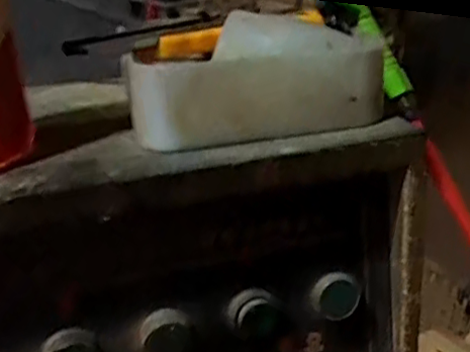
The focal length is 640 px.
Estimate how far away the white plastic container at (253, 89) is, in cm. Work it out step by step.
Edges: (128, 91), (382, 57)
True size ≈ 15.6 cm
Size in pixels = √((382 − 128)² + (91 − 57)²) = 256 px
Depth = focal length × true size ÷ size in pixels = 640 × 15.6 ÷ 256 = 39.0 cm
